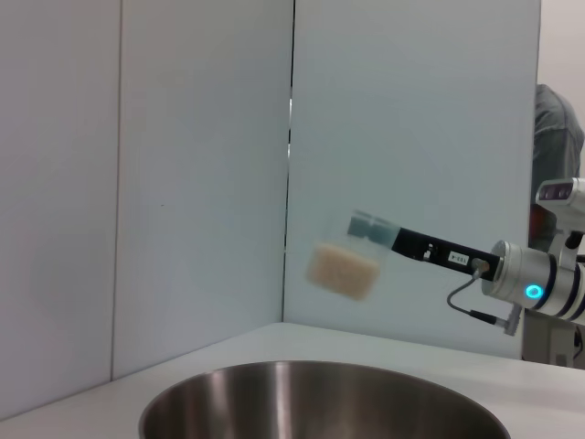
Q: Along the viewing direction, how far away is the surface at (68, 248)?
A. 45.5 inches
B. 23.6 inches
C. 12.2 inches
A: B. 23.6 inches
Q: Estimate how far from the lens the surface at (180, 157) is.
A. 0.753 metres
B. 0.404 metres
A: A. 0.753 metres
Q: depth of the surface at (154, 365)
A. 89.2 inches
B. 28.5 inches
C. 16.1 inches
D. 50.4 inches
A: B. 28.5 inches
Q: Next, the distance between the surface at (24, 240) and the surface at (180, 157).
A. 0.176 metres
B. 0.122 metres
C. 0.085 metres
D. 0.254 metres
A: D. 0.254 metres
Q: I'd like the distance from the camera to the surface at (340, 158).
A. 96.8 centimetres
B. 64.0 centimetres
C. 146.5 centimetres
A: A. 96.8 centimetres
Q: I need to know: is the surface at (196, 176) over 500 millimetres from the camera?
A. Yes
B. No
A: A. Yes
